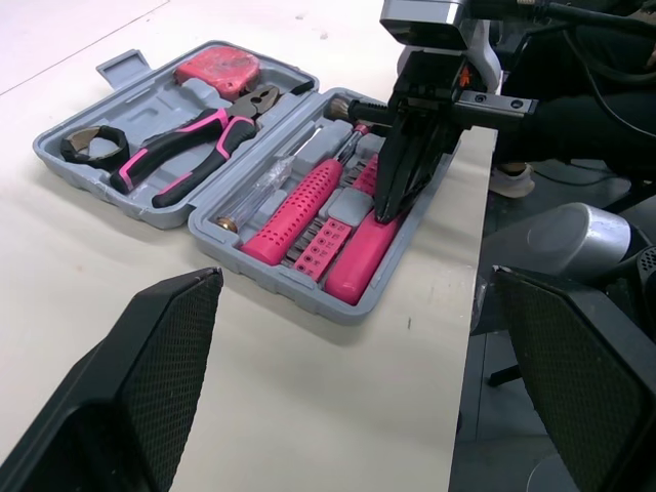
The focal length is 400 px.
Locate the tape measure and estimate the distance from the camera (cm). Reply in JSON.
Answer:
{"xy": [220, 72], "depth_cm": 33.9}

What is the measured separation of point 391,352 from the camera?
8.46 inches

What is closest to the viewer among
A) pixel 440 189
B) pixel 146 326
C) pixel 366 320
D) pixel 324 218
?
pixel 146 326

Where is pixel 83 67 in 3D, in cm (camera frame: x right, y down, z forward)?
(-22.1, -16.0, 35.7)

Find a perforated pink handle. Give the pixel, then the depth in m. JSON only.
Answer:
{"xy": [292, 210], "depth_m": 0.251}

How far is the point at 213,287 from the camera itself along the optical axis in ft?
0.322

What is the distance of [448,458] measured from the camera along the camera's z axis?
185 millimetres

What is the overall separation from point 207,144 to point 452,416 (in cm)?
24.0

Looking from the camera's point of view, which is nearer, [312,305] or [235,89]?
[312,305]

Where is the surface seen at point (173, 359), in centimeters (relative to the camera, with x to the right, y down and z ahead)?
(-2.8, 2.1, 7.2)

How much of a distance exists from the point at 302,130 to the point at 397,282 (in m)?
0.144

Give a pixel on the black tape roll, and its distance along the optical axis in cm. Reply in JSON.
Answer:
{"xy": [91, 146], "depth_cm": 27.5}

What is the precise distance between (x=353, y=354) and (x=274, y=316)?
0.047 metres

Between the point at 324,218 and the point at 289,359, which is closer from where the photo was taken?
the point at 289,359

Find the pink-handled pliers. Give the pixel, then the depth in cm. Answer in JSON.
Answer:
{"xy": [213, 162], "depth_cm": 27.1}

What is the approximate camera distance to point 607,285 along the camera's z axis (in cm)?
29.5

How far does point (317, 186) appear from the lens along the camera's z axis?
26.8cm

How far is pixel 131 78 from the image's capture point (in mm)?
320

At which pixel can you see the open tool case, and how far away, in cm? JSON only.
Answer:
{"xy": [277, 281], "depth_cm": 21.6}

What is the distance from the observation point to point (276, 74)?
14.02 inches

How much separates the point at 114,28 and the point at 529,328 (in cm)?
48.3

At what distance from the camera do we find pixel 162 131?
294mm

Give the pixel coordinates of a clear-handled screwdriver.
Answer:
(261, 185)
